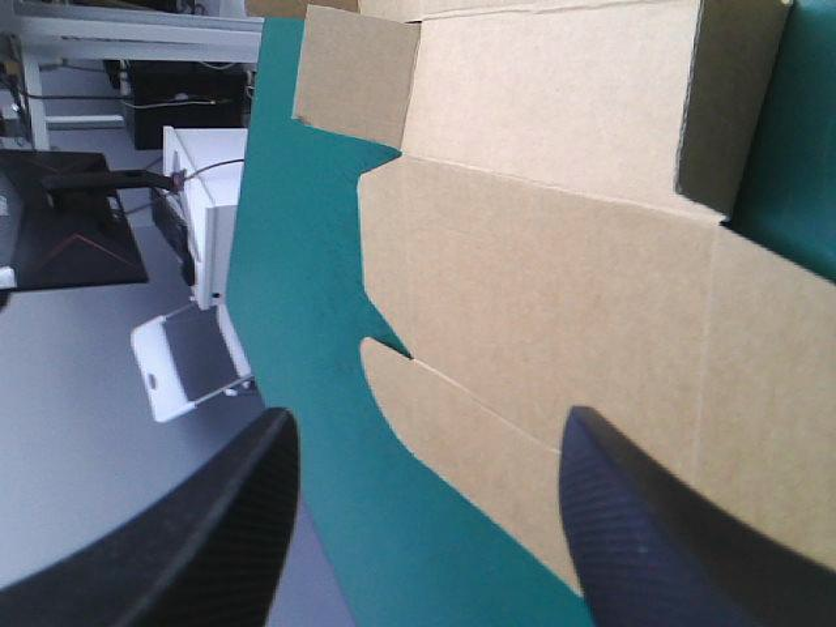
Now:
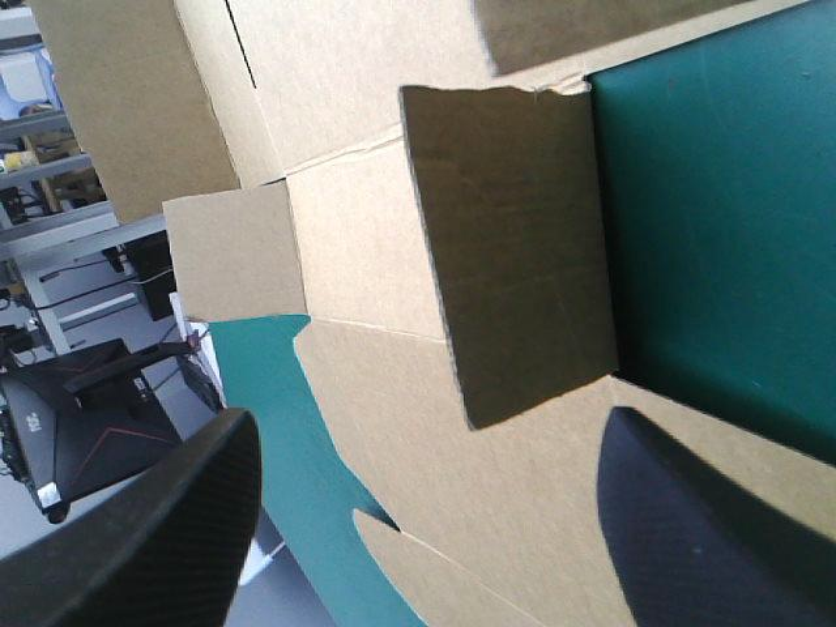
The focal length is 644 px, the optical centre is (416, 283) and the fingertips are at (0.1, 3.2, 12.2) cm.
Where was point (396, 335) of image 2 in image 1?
[501, 178]
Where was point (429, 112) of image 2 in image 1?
out of view
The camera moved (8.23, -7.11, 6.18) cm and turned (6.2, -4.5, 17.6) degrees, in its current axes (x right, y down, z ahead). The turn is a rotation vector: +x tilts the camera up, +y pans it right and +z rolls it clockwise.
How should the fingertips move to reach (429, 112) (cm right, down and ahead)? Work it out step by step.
Same point in image 1: out of view, so can't triangulate
Depth by eye ≈ 15.8 cm
Right of the camera = (x - centre x) * depth / focal length = (429 - 416) * 15.8 / 644 = 0.3 cm
Down from the camera = (y - centre y) * depth / focal length = (112 - 283) * 15.8 / 644 = -4.2 cm
From the fingertips = (right, down, depth) - fingertips = (0.3, -4.2, 15.8) - (0.1, 3.2, 12.2) = (0.2, -7.4, 3.6) cm
Would the fingertips close on that exact spot? no
